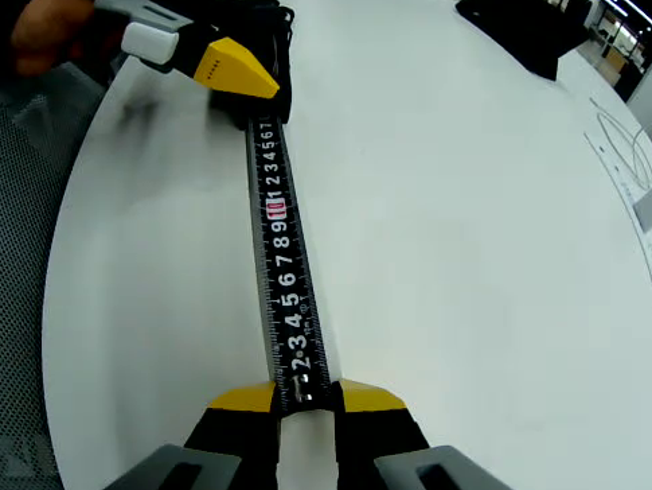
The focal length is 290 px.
Q: Which is at less depth: the surface at <300, 424> or the surface at <428, 314>? Return JSON.
A: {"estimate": "surface at <300, 424>"}
Q: How far is it from the surface at <428, 314> over to the surface at <136, 237>, in metres? A rough figure will do. Return JSON.
A: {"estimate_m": 0.18}
Q: How far into the scene is the blade @ <280, 242>, counting from the camera, in metres? A rough figure will do. Return JSON.
A: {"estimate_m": 0.14}
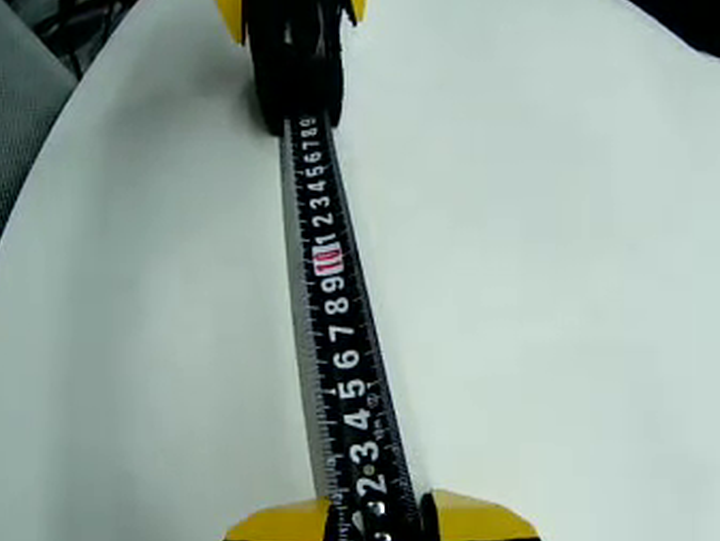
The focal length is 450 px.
Q: Which is at less depth: the case @ <298, 28> or the blade @ <340, 336>? Return JSON.
A: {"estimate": "blade"}
Q: How far is it from the surface at <486, 473> over to the blade @ <340, 336>, in metres? A rough figure will do. Return JSON.
A: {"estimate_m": 0.06}
Q: How far into the scene is the surface at <434, 509>, counting from the camera, in metres? A rough figure will do. Return JSON.
A: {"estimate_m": 0.10}
